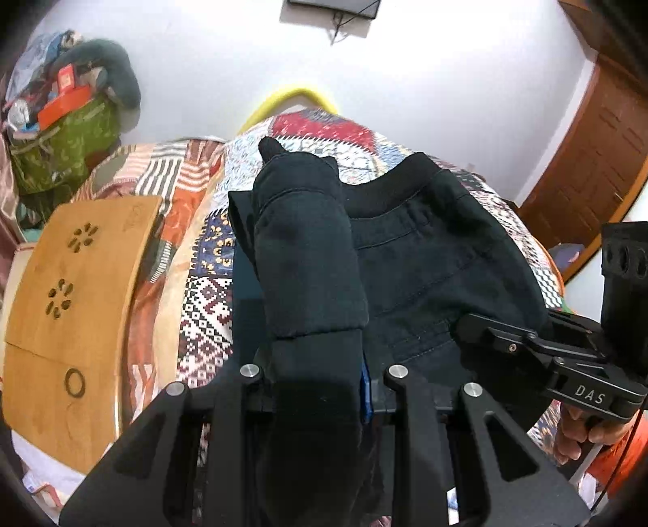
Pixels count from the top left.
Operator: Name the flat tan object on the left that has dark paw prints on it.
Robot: a wooden board
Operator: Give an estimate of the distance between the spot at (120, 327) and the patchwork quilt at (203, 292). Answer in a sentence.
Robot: The distance separating the spot at (120, 327) and the patchwork quilt at (203, 292) is roughly 14.1 cm.
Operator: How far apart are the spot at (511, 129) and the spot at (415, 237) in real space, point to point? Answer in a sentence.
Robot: From the spot at (511, 129) to the spot at (415, 237) it is 196.0 cm.
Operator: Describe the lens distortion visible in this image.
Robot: wide-angle, fisheye-like distortion
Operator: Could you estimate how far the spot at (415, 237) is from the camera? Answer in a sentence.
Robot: The distance between the camera and the spot at (415, 237) comes out to 18.5 cm.
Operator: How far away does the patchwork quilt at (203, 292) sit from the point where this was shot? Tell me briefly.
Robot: The depth at the patchwork quilt at (203, 292) is 29.6 cm.
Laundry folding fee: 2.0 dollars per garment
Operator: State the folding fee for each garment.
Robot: 2.0 dollars
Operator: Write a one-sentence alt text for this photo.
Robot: A black gripper reaches toward a dark folded garment lying on a colorful patchwork-patterned bed cover.
